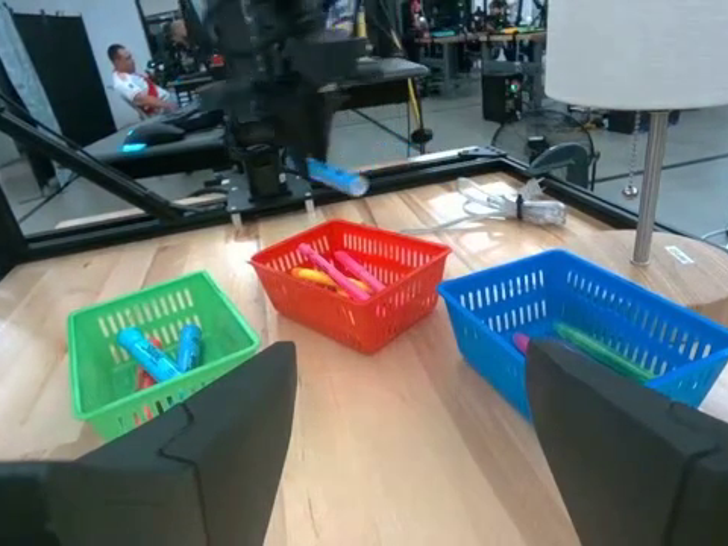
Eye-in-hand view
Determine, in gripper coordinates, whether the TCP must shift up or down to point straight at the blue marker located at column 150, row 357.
down
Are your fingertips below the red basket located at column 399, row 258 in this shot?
yes
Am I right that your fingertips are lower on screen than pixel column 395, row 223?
yes
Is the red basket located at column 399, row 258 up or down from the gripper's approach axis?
down
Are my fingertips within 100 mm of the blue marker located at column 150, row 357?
no
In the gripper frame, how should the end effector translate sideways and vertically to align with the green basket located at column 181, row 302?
172 mm to the left, 115 mm down
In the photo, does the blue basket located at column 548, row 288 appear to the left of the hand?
no
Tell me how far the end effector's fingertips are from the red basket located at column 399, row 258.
approximately 350 mm
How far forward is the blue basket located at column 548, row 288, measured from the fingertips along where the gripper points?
approximately 264 mm
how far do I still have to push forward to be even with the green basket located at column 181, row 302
approximately 296 mm
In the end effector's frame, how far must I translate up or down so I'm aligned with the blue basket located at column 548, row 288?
89 mm down
